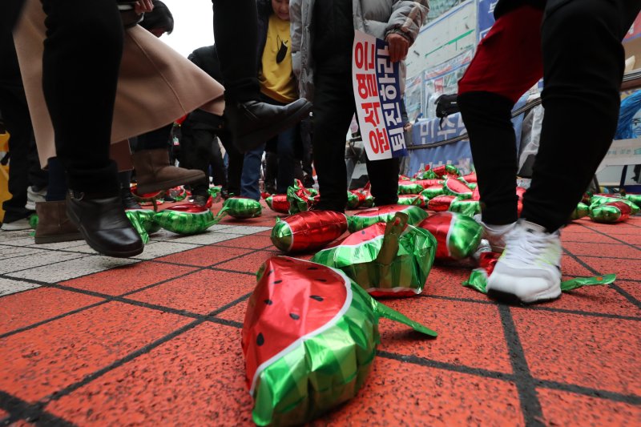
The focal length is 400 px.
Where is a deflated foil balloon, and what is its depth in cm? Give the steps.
Pixel: (308, 340)
Edges: (276, 424), (335, 271)
Apparent size = √((335 - 276)² + (424 - 271)²) = 164 px
Physical size ≈ 21.7 cm
Depth = focal length × physical size / apparent size = 400 × 21.7 / 164 = 52.9 cm
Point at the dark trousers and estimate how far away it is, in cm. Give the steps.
Pixel: (334, 145)
Edges: (318, 73), (377, 204)
Apparent size = √((377 - 318)² + (204 - 73)²) = 144 px
Physical size ≈ 57.9 cm
Depth = focal length × physical size / apparent size = 400 × 57.9 / 144 = 160.8 cm
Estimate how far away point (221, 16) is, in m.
1.250
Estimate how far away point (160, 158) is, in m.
1.724
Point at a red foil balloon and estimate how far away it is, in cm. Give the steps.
Pixel: (308, 231)
Edges: (272, 239), (346, 222)
Apparent size = √((346 - 272)² + (239 - 222)²) = 76 px
Physical size ≈ 24.4 cm
Depth = focal length × physical size / apparent size = 400 × 24.4 / 76 = 128.4 cm
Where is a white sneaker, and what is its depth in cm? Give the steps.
Pixel: (528, 265)
Edges: (515, 296), (543, 227)
Apparent size = √((543 - 515)² + (296 - 227)²) = 74 px
Physical size ≈ 16.0 cm
Depth = focal length × physical size / apparent size = 400 × 16.0 / 74 = 86.5 cm
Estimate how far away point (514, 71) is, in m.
1.081
